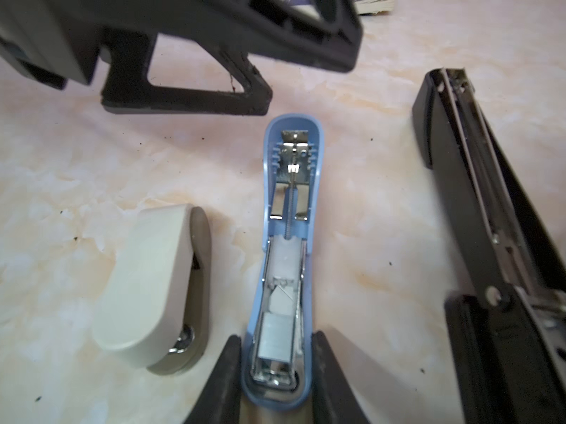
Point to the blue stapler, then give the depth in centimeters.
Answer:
(290, 235), 10.8 centimeters

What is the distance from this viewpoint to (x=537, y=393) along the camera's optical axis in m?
0.07

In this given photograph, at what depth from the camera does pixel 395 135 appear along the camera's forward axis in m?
0.17

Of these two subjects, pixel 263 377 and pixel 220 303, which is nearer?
pixel 263 377

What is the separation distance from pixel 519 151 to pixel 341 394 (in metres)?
0.18

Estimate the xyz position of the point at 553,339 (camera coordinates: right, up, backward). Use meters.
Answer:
(0.082, -0.036, -0.076)

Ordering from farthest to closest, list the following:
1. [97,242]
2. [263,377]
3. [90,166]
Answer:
1. [90,166]
2. [97,242]
3. [263,377]

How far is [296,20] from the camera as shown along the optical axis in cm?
6.3

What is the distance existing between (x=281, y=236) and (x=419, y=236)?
0.07 m

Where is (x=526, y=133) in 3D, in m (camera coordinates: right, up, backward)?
(0.161, 0.049, -0.164)

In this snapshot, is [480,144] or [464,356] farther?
[480,144]

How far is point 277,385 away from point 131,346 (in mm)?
49

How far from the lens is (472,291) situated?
0.11 metres

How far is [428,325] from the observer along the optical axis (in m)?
0.10

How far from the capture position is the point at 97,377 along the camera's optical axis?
95 millimetres

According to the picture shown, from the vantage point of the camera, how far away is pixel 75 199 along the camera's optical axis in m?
0.15

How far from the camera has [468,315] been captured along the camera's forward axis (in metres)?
0.10

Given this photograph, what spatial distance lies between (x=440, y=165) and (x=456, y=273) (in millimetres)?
55
